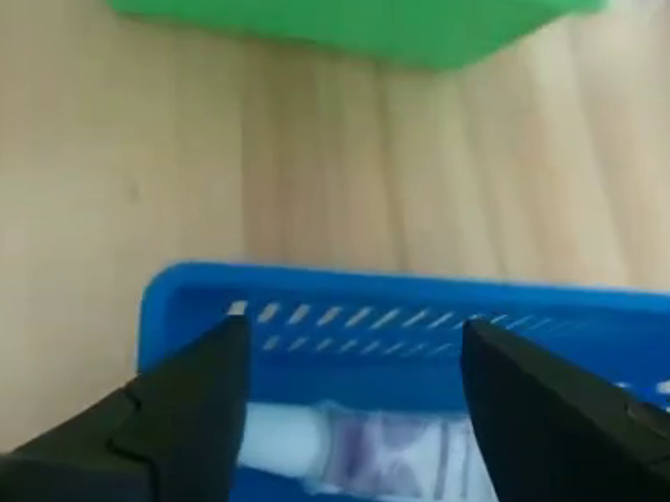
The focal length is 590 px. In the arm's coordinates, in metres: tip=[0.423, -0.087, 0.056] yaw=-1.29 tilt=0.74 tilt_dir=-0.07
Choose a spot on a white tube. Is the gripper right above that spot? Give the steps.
White tube: pixel (370, 450)
Going straight down, the gripper lands at: (292, 368)
Offset right in the image ≈ 0.018 m
Offset up in the image ≈ -0.021 m
Image right, in the arm's axes = (cos(yaw), sin(yaw)) = (cos(-1.29), sin(-1.29)) = (0.277, -0.961)
Image up, in the arm's axes = (-sin(yaw), cos(yaw)) = (0.961, 0.277)
Move = offset right · image right + offset up · image up = 0.018 · (0.277, -0.961) + (-0.021) · (0.961, 0.277) = (-0.015, -0.023) m
Goal = tip + move = (0.423, -0.087) + (-0.015, -0.023) = (0.408, -0.110) m
Length of the move = √((-0.015)² + (-0.023)²) = 0.027 m
Lined up (within 0.02 m)? 0.027 ≥ 0.02, so no
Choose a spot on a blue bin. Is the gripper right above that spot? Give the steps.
Blue bin: pixel (465, 302)
Going straight down, the gripper lands at: (292, 368)
Offset right in the image ≈ 0.027 m
Offset up in the image ≈ 0.011 m
Image right, in the arm's axes = (cos(yaw), sin(yaw)) = (cos(-1.29), sin(-1.29)) = (0.277, -0.961)
Image up, in the arm's axes = (-sin(yaw), cos(yaw)) = (0.961, 0.277)
Move = offset right · image right + offset up · image up = 0.027 · (0.277, -0.961) + 0.011 · (0.961, 0.277) = (0.018, -0.023) m
Goal = tip + move = (0.423, -0.087) + (0.018, -0.023) = (0.441, -0.110) m
Length of the move = √(0.018² + (-0.023)²) = 0.029 m
Lined up (within 0.02 m)? 0.029 ≥ 0.02, so no
